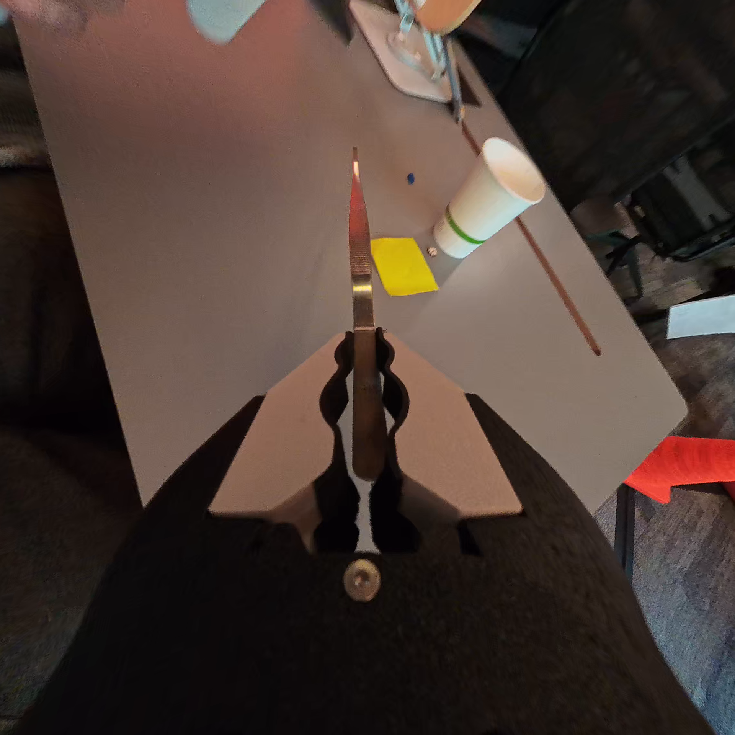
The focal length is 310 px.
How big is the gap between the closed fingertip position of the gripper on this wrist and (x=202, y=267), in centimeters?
20.5

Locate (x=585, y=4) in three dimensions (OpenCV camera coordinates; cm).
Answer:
(52.6, -87.9, 74.6)

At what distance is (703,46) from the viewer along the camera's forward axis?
2.134ft

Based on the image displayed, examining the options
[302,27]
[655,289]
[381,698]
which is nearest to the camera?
[381,698]

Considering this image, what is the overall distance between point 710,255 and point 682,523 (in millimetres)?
3292

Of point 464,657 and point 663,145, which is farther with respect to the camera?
point 663,145

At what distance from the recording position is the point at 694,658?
123.1cm

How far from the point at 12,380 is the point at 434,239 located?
1.457 feet

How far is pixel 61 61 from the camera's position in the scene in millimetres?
288

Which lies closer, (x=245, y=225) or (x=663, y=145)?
(x=245, y=225)

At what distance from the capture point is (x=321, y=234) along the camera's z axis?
343mm

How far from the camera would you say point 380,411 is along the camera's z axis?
12.4 centimetres

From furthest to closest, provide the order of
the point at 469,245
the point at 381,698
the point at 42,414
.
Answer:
the point at 469,245, the point at 42,414, the point at 381,698

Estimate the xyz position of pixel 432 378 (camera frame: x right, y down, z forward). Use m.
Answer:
(0.021, 0.004, 0.102)

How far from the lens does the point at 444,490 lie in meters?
0.067

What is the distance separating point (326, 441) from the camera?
0.261 ft

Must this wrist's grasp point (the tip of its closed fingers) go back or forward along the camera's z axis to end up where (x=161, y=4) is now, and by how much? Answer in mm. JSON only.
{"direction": "forward", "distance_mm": 215}

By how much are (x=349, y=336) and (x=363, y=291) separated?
0.037 meters

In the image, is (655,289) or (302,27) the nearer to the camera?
(302,27)

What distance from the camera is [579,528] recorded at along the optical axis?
0.060m

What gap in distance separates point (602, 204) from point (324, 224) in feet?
2.276

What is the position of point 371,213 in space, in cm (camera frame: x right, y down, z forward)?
(0.5, -19.4, 38.8)

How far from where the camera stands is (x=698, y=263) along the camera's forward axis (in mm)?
2975

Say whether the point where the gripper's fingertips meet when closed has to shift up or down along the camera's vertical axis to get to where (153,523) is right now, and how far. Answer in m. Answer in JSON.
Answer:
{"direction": "down", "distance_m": 0.046}

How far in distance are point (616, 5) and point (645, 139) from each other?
307 millimetres

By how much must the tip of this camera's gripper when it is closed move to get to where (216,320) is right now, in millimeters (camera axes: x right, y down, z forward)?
(-128, -25, 110)

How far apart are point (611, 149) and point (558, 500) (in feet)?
3.556
